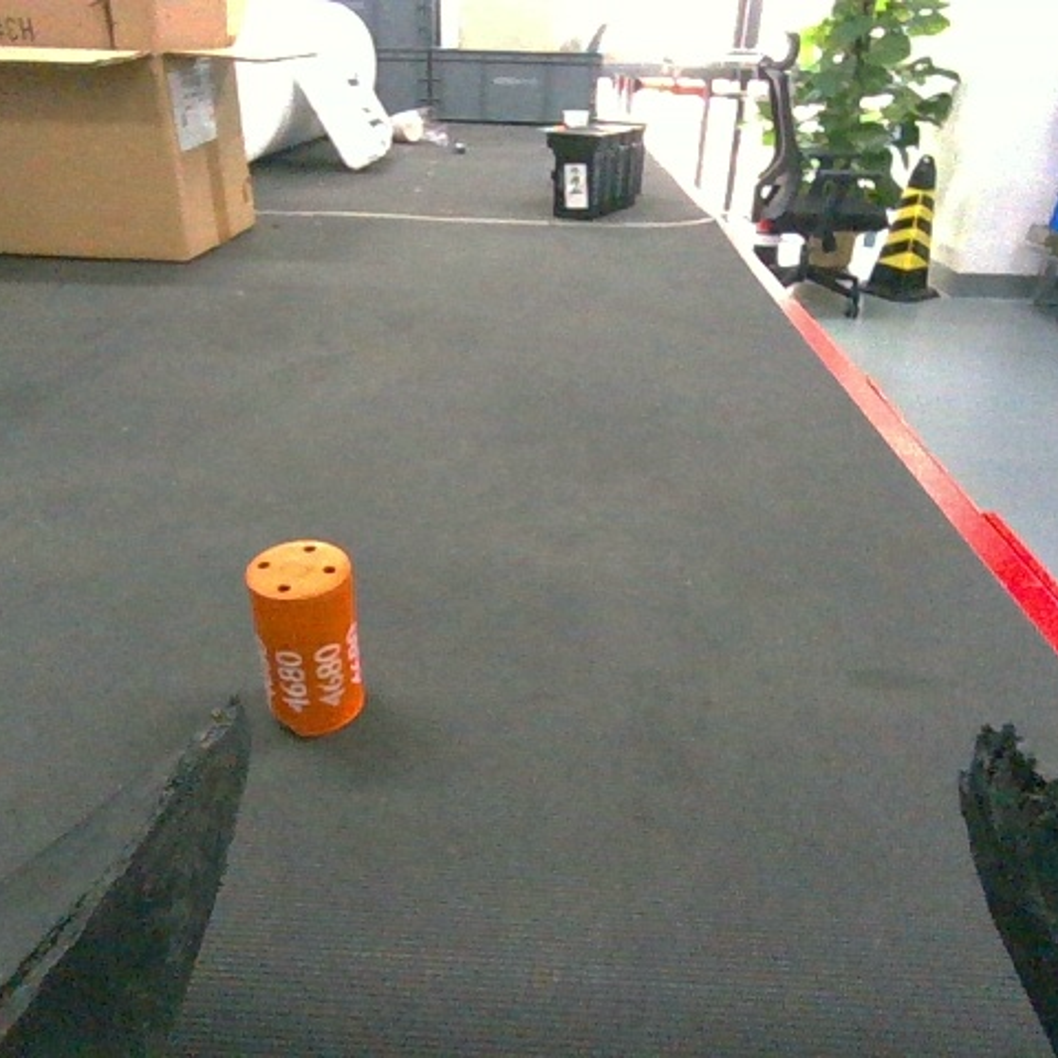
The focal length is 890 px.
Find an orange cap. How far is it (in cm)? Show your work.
Location: (309, 635)
Edges: (292, 540), (330, 733)
Size in pixels = sqrt((330 - 292)**2 + (733 - 540)**2) = 197 px
True size ~ 9.1 cm
Depth = focal length * true size / size in pixels = 890 * 9.1 / 197 = 41.1 cm
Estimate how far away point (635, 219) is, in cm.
150.4
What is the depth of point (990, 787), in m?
0.10
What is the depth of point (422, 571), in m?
0.54
